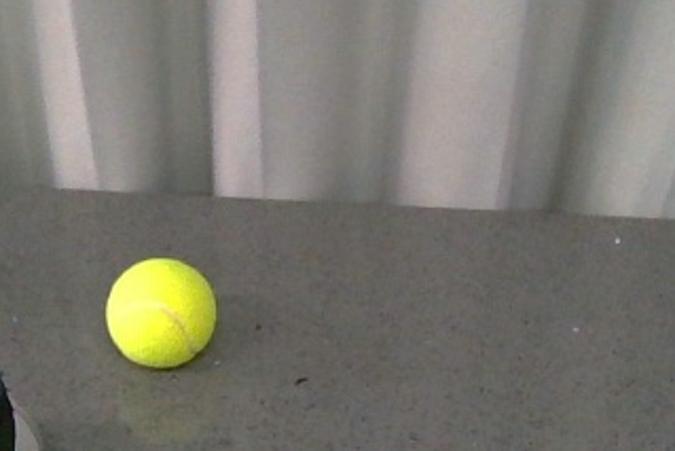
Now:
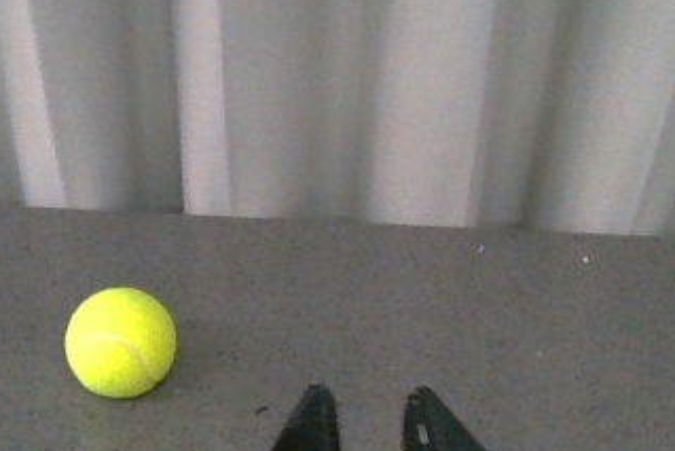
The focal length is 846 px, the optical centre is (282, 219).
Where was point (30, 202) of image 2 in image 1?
[62, 184]
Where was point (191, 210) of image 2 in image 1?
[222, 193]
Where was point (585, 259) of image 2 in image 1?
[617, 240]
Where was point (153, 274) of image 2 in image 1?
[187, 252]
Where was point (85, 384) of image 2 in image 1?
[126, 354]
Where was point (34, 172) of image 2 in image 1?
[67, 154]
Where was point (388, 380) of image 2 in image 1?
[425, 353]
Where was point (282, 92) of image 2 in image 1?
[315, 73]
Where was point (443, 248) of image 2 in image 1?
[474, 230]
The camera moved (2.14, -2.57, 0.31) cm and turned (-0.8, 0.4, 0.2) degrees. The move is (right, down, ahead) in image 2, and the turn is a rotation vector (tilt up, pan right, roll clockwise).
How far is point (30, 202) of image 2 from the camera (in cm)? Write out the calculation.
In image 1: (62, 184)
Lens distortion: small
With the camera's turn undone = (62, 184) rotated by (0.8, -0.4, -0.2) degrees = (55, 173)
Disparity in y = 173 − 202 = -29 px
Pixels from centre = 173 − 219 = -46 px
Depth = (focal length × move down − pixels from centre × move ahead) ÷ disparity = (846 × (-2.57) − (-46) × 0.31) ÷ (-29) = (-2174.22 − (-14.26)) ÷ (-29) = -2159.96 ÷ (-29) = 74.5 cm
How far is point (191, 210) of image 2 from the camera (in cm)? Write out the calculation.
In image 1: (222, 193)
Lens distortion: small
With the camera's turn undone = (222, 193) rotated by (0.8, -0.4, -0.2) degrees = (216, 181)
Disparity in y = 181 − 210 = -29 px
Pixels from centre = 181 − 219 = -38 px
Depth = (focal length × move down − pixels from centre × move ahead) ÷ disparity = (846 × (-2.57) − (-38) × 0.31) ÷ (-29) = (-2174.22 − (-11.78)) ÷ (-29) = -2162.44 ÷ (-29) = 74.6 cm
